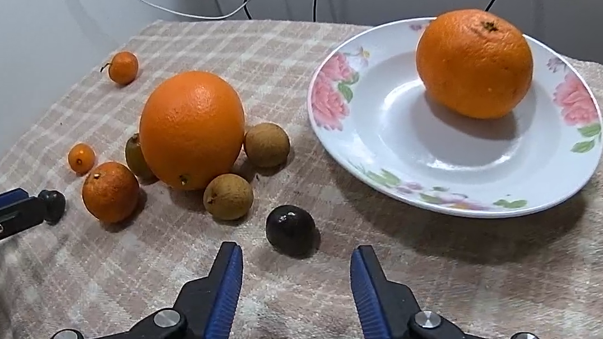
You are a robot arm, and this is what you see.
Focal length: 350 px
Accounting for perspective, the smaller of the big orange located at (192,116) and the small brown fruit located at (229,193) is the small brown fruit.
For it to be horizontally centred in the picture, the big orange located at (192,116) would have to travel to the right.
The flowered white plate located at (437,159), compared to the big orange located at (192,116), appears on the right side in the image.
